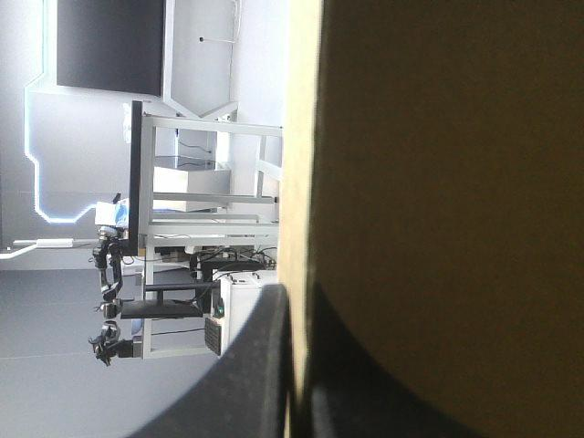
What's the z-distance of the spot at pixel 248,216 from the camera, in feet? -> 11.7
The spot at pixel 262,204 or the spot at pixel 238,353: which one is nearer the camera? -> spot at pixel 238,353
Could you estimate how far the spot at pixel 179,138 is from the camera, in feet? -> 17.2
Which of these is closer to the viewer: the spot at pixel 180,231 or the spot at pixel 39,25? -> spot at pixel 180,231
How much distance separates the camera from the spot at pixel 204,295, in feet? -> 9.4
